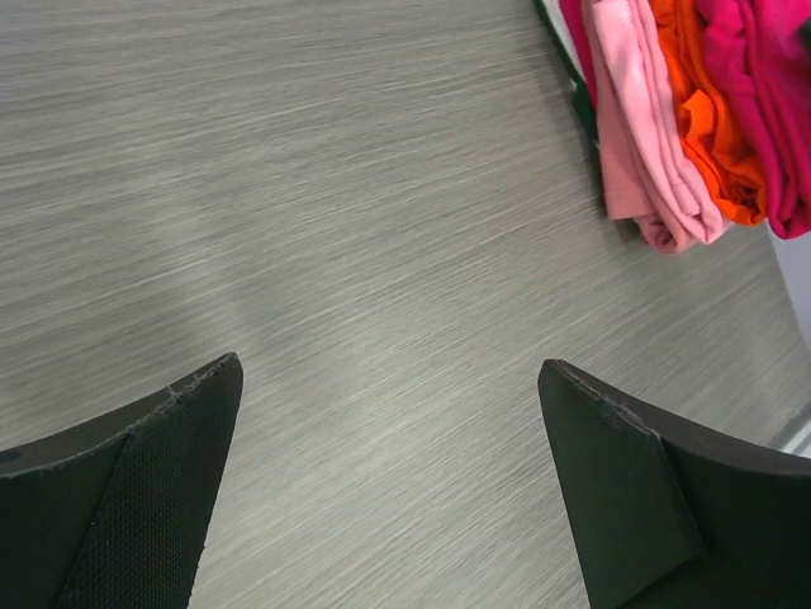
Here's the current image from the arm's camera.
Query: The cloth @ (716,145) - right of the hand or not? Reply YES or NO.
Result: YES
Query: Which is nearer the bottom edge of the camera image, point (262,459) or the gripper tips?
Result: point (262,459)
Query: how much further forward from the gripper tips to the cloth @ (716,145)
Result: 21.6 centimeters
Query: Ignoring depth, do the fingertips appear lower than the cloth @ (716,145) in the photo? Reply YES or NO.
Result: YES
